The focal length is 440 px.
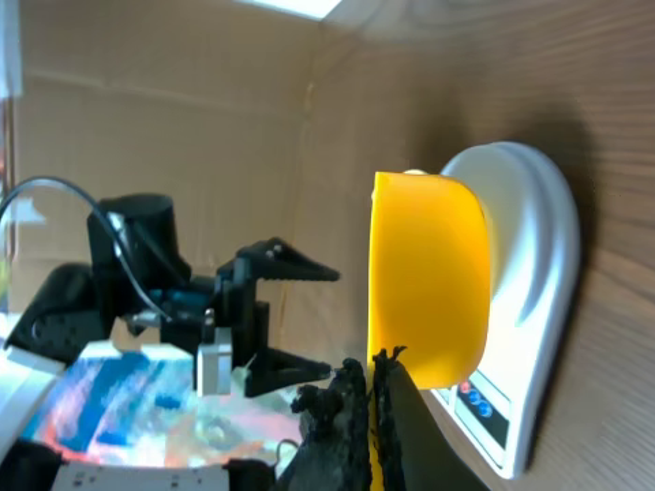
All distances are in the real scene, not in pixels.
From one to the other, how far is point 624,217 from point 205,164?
0.925 m

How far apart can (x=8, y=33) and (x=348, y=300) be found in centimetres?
82.8

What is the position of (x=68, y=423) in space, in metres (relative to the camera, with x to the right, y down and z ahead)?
(-0.614, 0.425, 1.094)

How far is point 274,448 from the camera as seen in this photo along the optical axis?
1.249m

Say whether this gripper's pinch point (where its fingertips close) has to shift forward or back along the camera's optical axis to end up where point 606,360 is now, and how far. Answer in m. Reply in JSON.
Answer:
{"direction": "forward", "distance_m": 0.144}

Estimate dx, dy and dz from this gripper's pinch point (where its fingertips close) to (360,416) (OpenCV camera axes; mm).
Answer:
(-1, -5, -19)

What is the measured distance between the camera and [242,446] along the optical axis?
1.219m

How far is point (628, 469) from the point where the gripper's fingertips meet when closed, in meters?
0.216

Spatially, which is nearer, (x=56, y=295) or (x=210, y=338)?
(x=210, y=338)

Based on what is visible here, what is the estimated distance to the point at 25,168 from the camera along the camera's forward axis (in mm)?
947

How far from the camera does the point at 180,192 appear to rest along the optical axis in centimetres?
103.0

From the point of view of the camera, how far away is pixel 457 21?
423 mm

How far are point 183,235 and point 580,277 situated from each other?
3.080 ft

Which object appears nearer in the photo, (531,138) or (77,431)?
(531,138)

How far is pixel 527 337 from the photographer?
0.886ft

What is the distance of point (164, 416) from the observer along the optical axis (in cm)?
114.4

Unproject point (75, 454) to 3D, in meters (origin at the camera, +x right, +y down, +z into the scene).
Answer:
(-0.607, 0.507, 1.109)

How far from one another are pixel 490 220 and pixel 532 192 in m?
0.036

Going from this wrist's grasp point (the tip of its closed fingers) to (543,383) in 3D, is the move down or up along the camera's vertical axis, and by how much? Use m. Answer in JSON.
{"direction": "down", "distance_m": 0.054}

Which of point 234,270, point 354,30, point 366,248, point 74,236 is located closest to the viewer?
point 234,270

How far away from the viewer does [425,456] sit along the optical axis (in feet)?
0.198

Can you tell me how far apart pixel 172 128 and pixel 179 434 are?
0.762m

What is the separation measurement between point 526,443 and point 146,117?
95.2 cm

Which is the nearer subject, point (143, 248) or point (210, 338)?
point (210, 338)

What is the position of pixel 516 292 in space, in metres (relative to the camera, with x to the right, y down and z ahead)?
(0.116, 0.029, 0.264)

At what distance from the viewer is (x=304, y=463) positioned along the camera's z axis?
0.063 meters

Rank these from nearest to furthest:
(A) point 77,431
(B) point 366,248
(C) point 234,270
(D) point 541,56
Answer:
1. (D) point 541,56
2. (C) point 234,270
3. (B) point 366,248
4. (A) point 77,431
